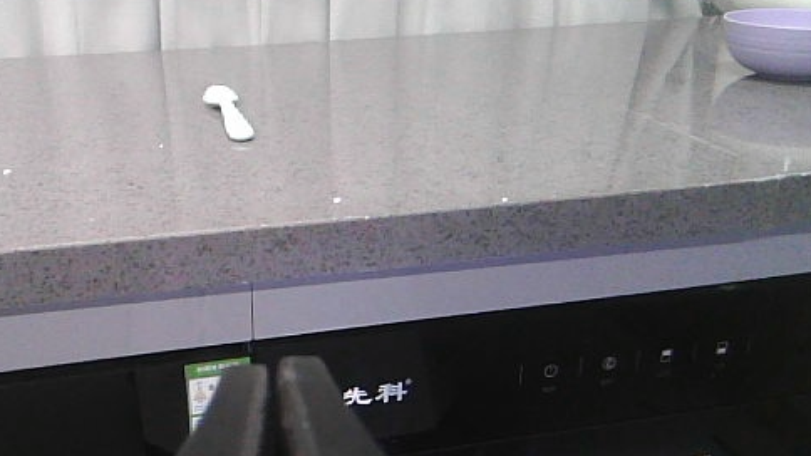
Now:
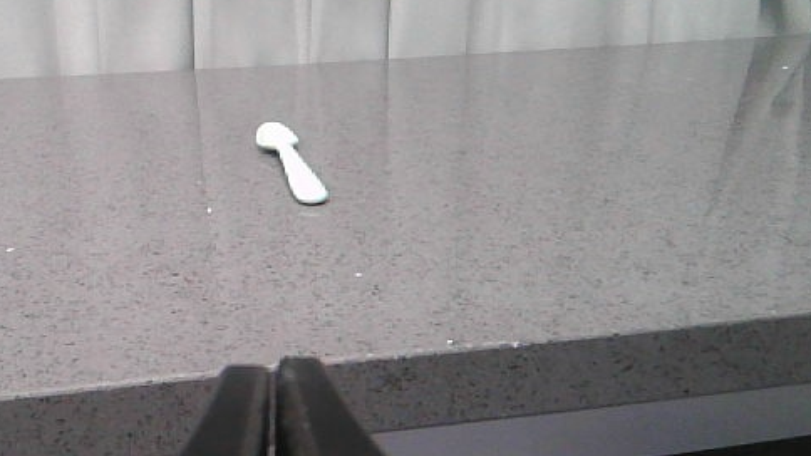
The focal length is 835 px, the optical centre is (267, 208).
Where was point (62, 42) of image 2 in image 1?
[46, 28]
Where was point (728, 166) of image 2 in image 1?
[572, 112]
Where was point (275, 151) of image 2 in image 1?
[218, 107]
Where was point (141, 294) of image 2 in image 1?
[105, 195]
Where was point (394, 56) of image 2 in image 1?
[335, 38]
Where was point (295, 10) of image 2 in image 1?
[247, 0]
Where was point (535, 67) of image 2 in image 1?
[450, 46]
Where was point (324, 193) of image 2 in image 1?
[251, 133]
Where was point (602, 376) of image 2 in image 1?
[432, 242]
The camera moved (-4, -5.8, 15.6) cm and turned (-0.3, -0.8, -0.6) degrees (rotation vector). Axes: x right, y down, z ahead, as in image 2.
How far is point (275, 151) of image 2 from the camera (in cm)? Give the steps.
Match in image 1: (218, 107)
Lens distortion: small
With the camera's turn undone = (218, 107) rotated by (0.3, 0.8, 0.6) degrees = (231, 102)
Disparity in y = 102 - 151 = -49 px
Pixels from centre = 102 - 208 = -106 px
Depth = (focal length * move down - pixels from centre * move ahead) / disparity = (835 * (-5.8) - (-106) * 15.6) / (-49) = (-4843 - (-1653.6)) / (-49) = -3189.4 / (-49) = 65.1 cm
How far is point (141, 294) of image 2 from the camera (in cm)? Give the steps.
Match in image 1: (105, 195)
Lens distortion: small
With the camera's turn undone = (105, 195) rotated by (0.3, 0.8, 0.6) degrees = (117, 189)
Disparity in y = 189 - 294 = -105 px
Pixels from centre = 189 - 208 = -19 px
Depth = (focal length * move down - pixels from centre * move ahead) / disparity = (835 * (-5.8) - (-19) * 15.6) / (-105) = (-4843 - (-296.4)) / (-105) = -4546.6 / (-105) = 43.3 cm
